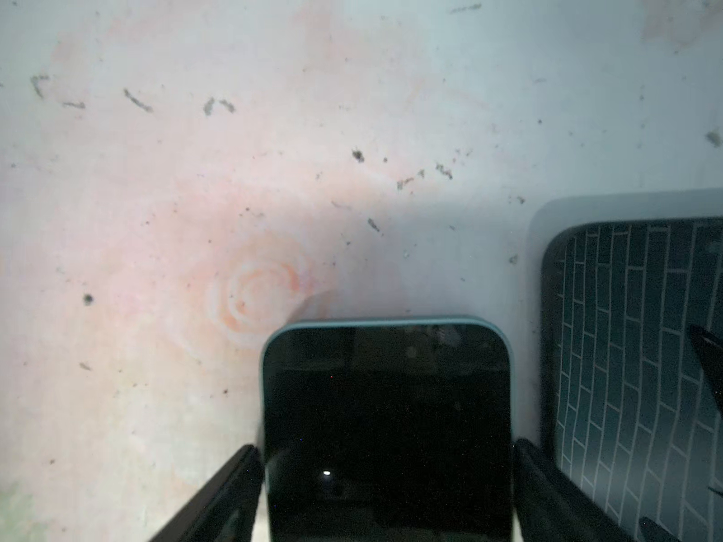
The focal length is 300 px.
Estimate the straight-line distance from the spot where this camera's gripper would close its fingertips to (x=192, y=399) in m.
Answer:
0.061

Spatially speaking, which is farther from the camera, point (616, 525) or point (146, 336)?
point (146, 336)

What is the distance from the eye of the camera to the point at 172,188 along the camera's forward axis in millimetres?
99

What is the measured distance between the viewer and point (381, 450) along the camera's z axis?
0.085 m

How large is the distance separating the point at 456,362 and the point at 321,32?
9.9cm

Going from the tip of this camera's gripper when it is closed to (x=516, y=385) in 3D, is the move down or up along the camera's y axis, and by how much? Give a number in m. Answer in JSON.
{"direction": "up", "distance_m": 0.021}

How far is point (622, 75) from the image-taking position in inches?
3.48

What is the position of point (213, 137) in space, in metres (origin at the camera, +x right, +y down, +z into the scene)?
(-0.045, -0.038, 0.098)

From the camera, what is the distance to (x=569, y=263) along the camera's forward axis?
0.276 ft

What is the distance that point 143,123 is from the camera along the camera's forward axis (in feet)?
0.327

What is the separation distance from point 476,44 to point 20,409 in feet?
0.585

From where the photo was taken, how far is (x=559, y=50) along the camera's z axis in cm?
9.0

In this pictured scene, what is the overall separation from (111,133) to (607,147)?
0.151 m

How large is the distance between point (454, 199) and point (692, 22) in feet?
0.278

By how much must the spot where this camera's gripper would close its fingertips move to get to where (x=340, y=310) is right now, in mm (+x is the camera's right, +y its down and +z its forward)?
(-11, -43, 4)

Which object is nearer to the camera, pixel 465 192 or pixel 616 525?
pixel 616 525

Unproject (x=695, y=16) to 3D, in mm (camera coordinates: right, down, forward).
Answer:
(98, -71, 87)

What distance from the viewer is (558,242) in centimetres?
8.7

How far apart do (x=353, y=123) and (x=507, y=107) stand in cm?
4.6

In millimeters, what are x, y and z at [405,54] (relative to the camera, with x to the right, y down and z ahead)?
(14, -61, 93)

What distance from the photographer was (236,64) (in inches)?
3.83

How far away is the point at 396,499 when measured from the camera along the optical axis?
84 millimetres

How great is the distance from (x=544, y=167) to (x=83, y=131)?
0.463ft

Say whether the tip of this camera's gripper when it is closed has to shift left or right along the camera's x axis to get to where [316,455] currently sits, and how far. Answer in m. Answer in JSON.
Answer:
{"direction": "left", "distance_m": 0.018}
